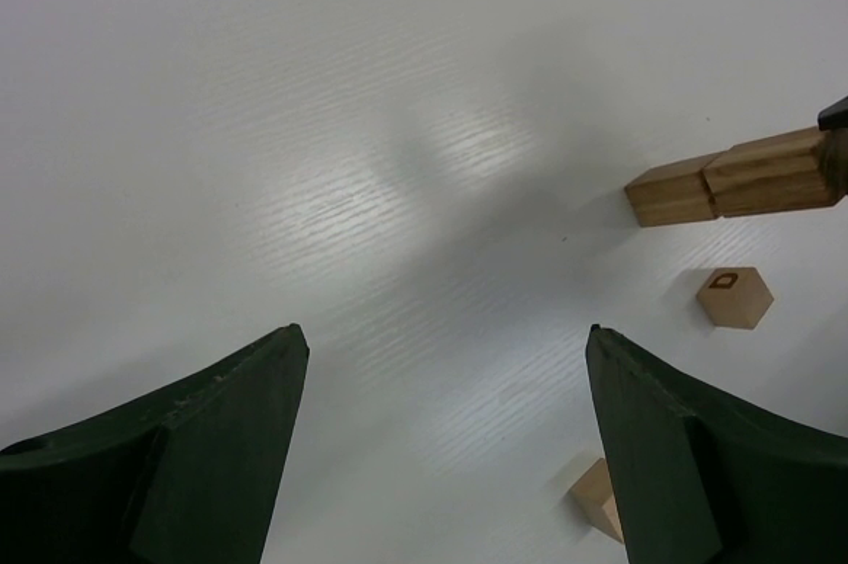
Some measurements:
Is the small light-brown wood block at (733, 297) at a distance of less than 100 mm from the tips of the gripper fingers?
No.

